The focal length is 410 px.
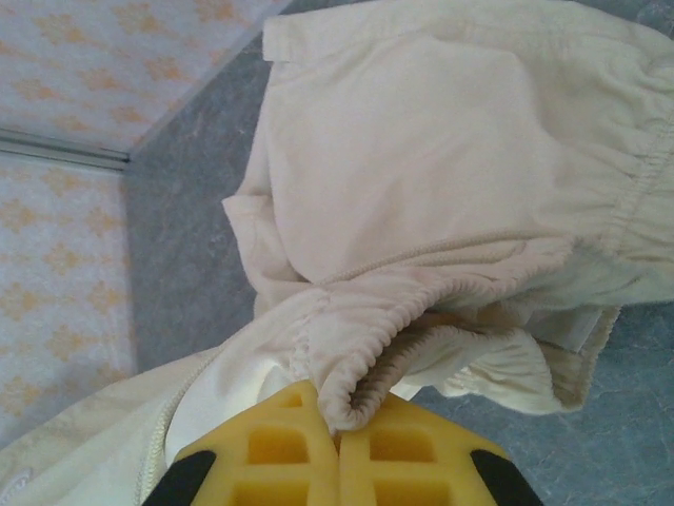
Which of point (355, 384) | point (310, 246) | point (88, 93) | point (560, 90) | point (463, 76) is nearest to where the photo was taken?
point (355, 384)

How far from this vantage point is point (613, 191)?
22.0cm

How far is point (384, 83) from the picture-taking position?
1.082 ft

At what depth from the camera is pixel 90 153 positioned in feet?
2.460

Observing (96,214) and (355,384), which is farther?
(96,214)

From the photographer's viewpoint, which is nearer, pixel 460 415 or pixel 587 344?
pixel 587 344

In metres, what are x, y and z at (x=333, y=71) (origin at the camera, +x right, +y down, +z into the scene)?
(-0.007, -0.159, 0.367)

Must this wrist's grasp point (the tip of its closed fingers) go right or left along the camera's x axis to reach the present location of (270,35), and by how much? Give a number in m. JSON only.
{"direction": "left", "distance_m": 0.072}

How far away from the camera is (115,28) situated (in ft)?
1.637

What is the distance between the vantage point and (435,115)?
29.8cm

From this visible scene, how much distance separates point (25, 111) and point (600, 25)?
0.747m

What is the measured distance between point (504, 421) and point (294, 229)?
9.11 inches

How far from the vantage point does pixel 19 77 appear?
0.553m

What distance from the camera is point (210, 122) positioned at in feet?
1.828

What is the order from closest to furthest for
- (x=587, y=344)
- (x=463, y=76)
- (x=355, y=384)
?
(x=355, y=384), (x=587, y=344), (x=463, y=76)

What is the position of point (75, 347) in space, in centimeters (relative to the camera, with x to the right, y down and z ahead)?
(-44.4, 16.3, 68.0)

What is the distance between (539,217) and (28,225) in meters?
0.770

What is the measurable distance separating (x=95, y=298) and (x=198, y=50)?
18.16 inches

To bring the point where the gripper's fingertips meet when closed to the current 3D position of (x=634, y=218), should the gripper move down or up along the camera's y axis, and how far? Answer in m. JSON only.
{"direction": "up", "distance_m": 0.051}

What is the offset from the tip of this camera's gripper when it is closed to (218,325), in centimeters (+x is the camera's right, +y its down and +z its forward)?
(-15.8, 6.2, 43.3)

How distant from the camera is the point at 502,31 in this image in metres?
0.276

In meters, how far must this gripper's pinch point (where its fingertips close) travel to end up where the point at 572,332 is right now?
0.160

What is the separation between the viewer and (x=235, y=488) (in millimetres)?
57

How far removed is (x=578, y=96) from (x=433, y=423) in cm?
24.3

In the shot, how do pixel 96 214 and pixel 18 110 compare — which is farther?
pixel 96 214

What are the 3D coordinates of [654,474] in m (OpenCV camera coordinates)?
(0.172, 0.124, 0.225)

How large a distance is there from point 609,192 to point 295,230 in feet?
0.813
